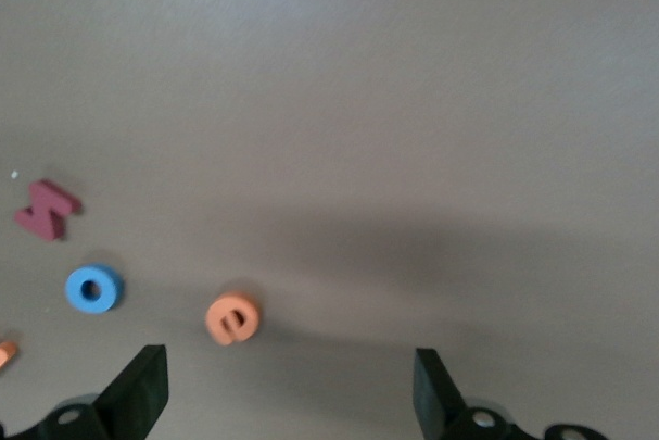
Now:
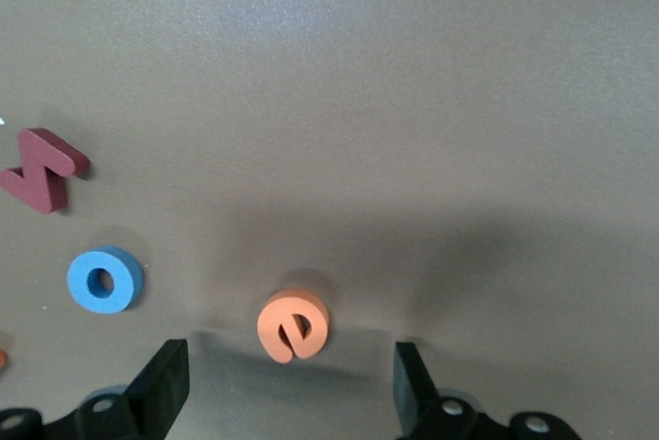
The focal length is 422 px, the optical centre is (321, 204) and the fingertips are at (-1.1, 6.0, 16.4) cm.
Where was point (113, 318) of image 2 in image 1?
[100, 317]
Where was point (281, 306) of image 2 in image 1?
[223, 304]
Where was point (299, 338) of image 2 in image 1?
[237, 327]
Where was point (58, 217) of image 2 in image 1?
[58, 244]
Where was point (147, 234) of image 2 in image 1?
[126, 252]
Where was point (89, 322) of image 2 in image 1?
[82, 320]
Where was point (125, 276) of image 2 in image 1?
[109, 285]
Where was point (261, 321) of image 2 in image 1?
[208, 315]
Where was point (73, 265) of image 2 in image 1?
[69, 279]
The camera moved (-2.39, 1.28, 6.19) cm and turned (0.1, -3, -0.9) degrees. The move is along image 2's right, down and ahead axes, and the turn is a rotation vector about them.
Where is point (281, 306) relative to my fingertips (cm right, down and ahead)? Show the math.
Same point in image 1: (223, 304)
Lens distortion: small
Corrected for the turn = (223, 304) rotated by (-0.1, 3, 0.9) degrees = (244, 302)
Shift in x = 244 - 281 = -37 px
Pixels from centre = 244 - 321 = -77 px
Depth = (focal length * move right - pixels from centre * move ahead) / shift = (422 * (-2.39) - (-77) * 6.19) / (-37) = (-1008.58 - (-476.63)) / (-37) = -531.95 / (-37) = 14.4 cm
Right of the camera = (x - centre x) * depth / focal length = (281 - 321) * 14.4 / 422 = -1.4 cm
Down from the camera = (y - centre y) * depth / focal length = (306 - 204) * 14.4 / 422 = 3.5 cm
Offset = (right, down, depth) - fingertips = (-1.4, 3.5, 14.4) - (-1.1, 6.0, 16.4) = (-0.3, -2.5, -2.0) cm
Between the fingers? no
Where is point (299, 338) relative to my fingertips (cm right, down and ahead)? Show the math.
Same point in image 1: (237, 327)
Lens distortion: small
Corrected for the turn = (237, 327) rotated by (-0.1, 3, 0.9) degrees = (258, 326)
Shift in x = 258 - 299 = -41 px
Pixels from centre = 258 - 321 = -63 px
Depth = (focal length * move right - pixels from centre * move ahead) / shift = (422 * (-2.39) - (-63) * 6.19) / (-41) = (-1008.58 - (-389.97)) / (-41) = -618.61 / (-41) = 15.1 cm
Right of the camera = (x - centre x) * depth / focal length = (299 - 321) * 15.1 / 422 = -0.8 cm
Down from the camera = (y - centre y) * depth / focal length = (338 - 204) * 15.1 / 422 = 4.8 cm
Offset = (right, down, depth) - fingertips = (-0.8, 4.8, 15.1) - (-1.1, 6.0, 16.4) = (0.3, -1.2, -1.3) cm
Between the fingers? maybe
